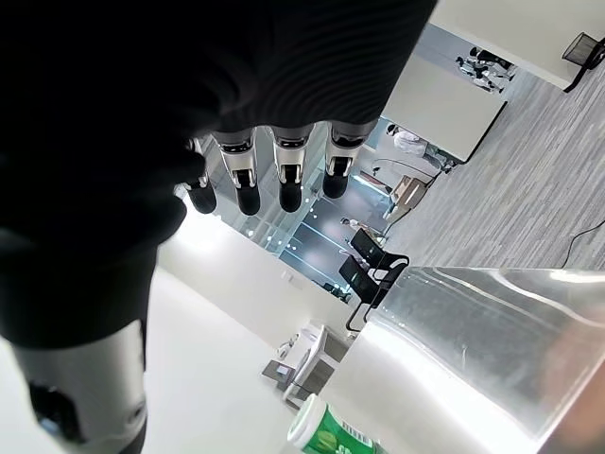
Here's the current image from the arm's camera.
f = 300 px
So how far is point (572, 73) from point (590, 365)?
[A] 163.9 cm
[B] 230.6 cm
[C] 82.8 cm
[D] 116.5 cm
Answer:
B
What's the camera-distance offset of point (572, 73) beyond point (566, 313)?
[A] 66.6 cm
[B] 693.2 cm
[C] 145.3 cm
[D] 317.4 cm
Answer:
C
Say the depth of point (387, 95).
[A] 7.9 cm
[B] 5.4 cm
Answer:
A
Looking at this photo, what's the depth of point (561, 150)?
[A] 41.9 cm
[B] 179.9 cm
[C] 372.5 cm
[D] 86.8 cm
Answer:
B
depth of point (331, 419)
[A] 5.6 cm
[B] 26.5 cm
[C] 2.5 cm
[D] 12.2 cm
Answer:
B
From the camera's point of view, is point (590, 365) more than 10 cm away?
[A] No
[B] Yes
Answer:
B
